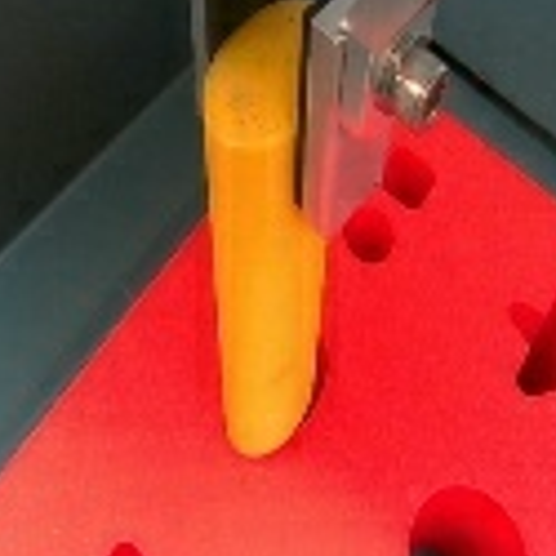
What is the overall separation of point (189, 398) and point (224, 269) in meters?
0.061

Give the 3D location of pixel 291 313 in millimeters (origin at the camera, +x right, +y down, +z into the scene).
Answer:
(3, 7, 172)

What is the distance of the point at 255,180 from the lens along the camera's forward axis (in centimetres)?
13.9

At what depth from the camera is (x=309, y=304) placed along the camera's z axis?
0.584 ft

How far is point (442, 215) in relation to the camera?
248 millimetres

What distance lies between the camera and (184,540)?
0.643 ft

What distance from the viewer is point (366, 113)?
0.389 ft

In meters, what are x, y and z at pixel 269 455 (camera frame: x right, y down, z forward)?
(-0.003, 0.040, 0.208)

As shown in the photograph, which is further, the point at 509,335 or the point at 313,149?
the point at 509,335

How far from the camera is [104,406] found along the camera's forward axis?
0.210m

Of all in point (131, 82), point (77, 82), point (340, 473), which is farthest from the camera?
point (131, 82)

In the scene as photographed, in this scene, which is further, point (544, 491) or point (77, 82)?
point (77, 82)

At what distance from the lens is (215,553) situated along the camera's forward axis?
19.5 centimetres

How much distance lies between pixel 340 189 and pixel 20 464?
0.123 meters

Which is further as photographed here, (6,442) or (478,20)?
(478,20)

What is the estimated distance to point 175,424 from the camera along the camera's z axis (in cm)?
21.0

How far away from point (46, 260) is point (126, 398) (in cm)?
9.5

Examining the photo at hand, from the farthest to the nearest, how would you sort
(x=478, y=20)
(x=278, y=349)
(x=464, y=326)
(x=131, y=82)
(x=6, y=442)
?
(x=478, y=20) → (x=131, y=82) → (x=6, y=442) → (x=464, y=326) → (x=278, y=349)

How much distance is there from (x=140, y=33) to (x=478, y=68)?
0.530 feet

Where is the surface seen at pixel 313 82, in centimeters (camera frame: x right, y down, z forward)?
(0.6, -2.5, 11.9)

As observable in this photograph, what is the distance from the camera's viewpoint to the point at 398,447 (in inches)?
8.35

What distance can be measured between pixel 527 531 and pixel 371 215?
94mm

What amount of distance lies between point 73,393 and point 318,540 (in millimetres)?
81
